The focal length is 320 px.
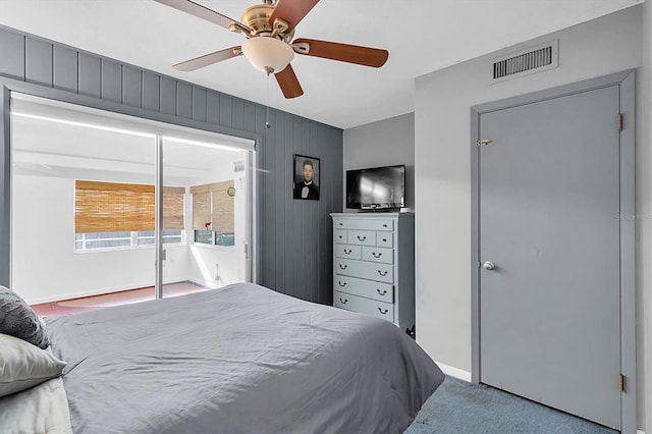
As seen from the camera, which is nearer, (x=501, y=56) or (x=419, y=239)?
(x=501, y=56)

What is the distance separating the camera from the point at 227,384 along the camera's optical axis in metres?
1.11

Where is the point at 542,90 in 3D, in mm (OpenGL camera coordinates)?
(1490, 873, -2225)

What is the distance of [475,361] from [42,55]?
3.89 meters

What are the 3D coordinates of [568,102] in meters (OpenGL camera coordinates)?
(1.61, 0.76, -2.13)

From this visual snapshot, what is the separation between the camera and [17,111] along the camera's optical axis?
7.18ft

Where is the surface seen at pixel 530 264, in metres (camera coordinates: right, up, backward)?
(1.46, -0.34, -2.30)

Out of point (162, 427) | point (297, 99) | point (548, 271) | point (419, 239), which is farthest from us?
point (297, 99)

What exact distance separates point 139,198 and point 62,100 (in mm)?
939

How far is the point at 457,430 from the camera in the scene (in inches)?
79.4

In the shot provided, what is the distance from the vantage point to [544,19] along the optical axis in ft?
6.70

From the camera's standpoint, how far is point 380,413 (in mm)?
1495

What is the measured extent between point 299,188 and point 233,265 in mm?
1176

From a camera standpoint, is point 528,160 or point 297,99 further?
point 297,99

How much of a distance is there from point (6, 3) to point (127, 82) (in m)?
0.79

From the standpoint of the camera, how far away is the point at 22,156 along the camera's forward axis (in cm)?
228

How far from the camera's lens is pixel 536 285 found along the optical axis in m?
2.28

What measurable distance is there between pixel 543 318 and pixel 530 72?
1.72 metres

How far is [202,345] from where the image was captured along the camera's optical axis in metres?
1.40

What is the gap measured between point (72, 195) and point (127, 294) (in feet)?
3.35

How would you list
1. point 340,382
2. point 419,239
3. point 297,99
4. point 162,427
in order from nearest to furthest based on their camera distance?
point 162,427
point 340,382
point 419,239
point 297,99

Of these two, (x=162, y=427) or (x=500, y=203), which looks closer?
(x=162, y=427)

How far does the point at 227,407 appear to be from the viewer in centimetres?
104
